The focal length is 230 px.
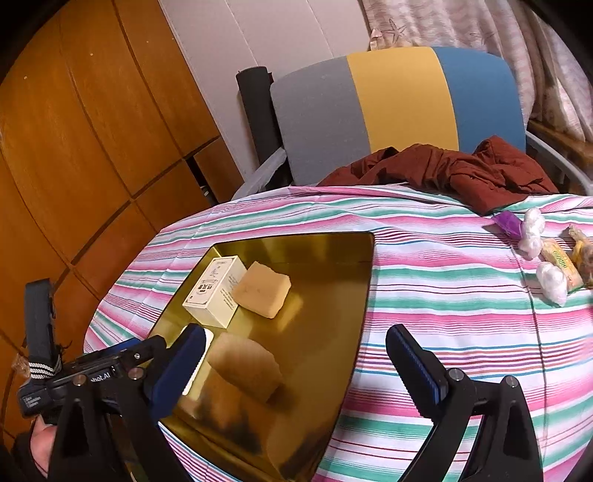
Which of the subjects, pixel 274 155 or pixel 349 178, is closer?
pixel 349 178

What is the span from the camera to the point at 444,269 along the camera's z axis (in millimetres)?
235

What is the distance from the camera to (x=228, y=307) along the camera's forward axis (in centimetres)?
30.1

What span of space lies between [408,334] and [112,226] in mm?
968

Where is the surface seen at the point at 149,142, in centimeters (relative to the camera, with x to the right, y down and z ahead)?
(-67.1, -53.8, 78.9)

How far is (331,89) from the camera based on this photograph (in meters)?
0.73

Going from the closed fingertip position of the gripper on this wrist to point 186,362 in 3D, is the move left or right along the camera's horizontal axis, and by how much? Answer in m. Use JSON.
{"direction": "left", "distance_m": 0.048}

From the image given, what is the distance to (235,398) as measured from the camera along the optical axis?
21.7 centimetres

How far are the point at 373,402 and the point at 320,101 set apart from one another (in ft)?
3.24

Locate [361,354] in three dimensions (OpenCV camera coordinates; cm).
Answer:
(6.5, 9.3, 20.4)

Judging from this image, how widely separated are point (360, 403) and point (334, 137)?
92.5cm

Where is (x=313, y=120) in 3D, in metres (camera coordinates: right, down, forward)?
(0.078, -0.581, 0.827)

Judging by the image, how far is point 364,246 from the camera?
0.897 feet

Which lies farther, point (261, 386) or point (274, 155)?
point (274, 155)

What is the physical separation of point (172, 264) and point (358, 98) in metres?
0.87

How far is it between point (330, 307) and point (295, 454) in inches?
6.76

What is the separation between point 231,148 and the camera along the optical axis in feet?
4.36

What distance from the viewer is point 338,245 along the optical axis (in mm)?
290

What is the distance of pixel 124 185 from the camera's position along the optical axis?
0.71 meters

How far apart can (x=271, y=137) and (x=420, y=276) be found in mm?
1034

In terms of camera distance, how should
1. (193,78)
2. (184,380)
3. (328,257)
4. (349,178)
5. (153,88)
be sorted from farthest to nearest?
(193,78)
(153,88)
(349,178)
(328,257)
(184,380)

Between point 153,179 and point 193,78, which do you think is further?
point 193,78

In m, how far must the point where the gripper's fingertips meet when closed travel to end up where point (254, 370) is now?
0.08

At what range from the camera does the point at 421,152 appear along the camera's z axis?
0.36m

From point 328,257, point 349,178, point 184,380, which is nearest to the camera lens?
point 184,380

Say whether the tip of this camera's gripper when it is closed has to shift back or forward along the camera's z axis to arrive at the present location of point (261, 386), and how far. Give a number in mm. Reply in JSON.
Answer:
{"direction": "forward", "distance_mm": 53}

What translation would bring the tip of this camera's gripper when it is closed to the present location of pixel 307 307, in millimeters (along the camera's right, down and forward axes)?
(14, 23, 148)
